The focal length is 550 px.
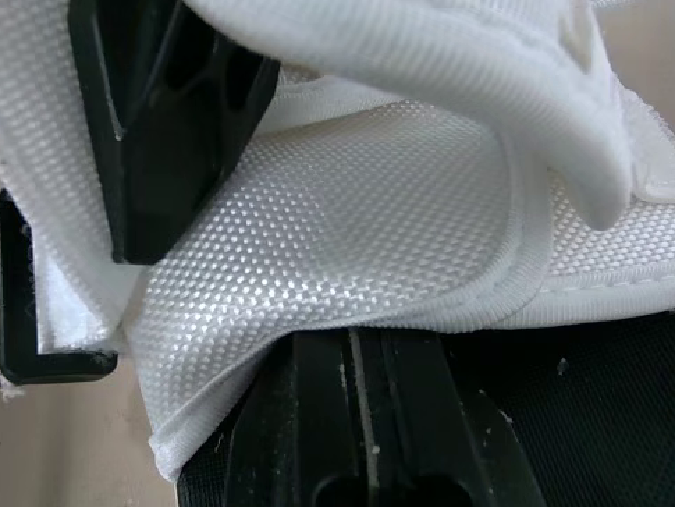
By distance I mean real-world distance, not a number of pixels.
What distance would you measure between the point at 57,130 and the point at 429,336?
0.050 metres

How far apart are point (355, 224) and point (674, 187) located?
0.049 m

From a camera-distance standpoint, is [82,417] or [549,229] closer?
[549,229]

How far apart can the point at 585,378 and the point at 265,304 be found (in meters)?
0.052

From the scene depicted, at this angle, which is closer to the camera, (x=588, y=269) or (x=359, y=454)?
(x=359, y=454)

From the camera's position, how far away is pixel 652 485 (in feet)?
0.256

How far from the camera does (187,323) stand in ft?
0.230

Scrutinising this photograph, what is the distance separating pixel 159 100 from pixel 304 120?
2.8cm

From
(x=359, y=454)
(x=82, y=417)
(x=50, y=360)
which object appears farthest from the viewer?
(x=82, y=417)

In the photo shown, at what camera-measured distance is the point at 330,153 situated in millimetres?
80

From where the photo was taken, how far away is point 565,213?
0.078 meters

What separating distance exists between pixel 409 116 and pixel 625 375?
0.051m

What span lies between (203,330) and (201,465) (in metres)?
0.022

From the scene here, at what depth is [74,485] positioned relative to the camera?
9.9 centimetres

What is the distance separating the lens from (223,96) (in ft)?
0.214

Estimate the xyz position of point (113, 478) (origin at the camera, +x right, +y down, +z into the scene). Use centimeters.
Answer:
(-4.1, 4.1, 9.7)

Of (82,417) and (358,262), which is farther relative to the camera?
(82,417)

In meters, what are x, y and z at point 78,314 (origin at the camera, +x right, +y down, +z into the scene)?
(-0.034, 0.008, 0.069)

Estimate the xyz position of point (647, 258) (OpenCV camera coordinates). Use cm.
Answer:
(4.3, 0.1, 7.9)

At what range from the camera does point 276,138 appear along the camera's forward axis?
0.266 feet

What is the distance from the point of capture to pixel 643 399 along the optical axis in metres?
0.083

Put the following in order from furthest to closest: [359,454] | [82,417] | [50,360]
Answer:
[82,417], [50,360], [359,454]

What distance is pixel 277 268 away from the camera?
0.230 ft
